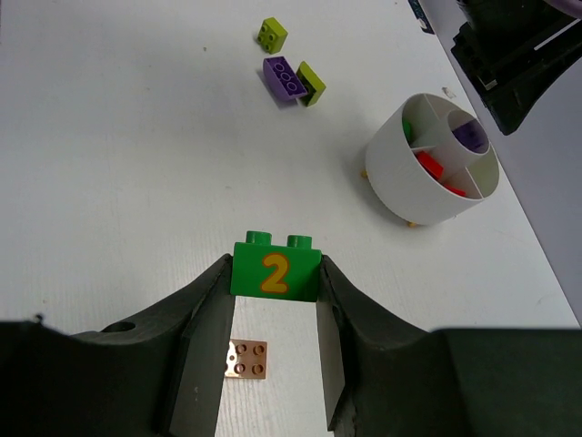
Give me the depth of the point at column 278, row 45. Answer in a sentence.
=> It's 19.1 inches away.
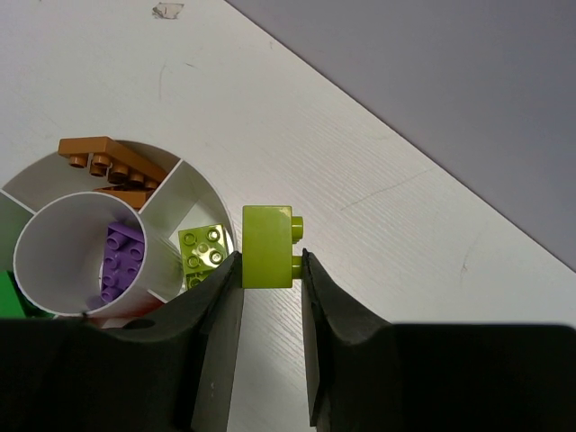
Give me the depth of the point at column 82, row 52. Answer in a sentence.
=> It's 13.1 inches away.
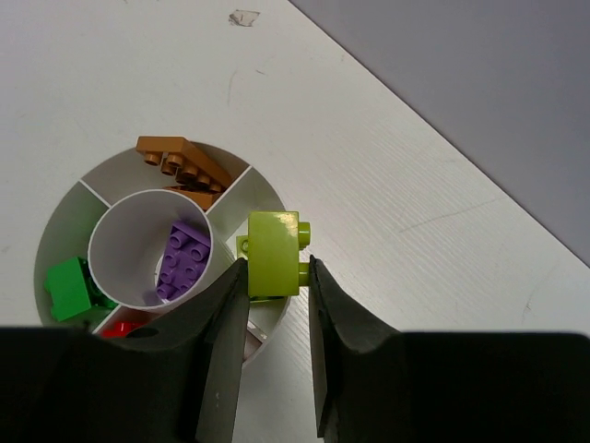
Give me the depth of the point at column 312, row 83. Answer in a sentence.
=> It's 13.8 inches away.
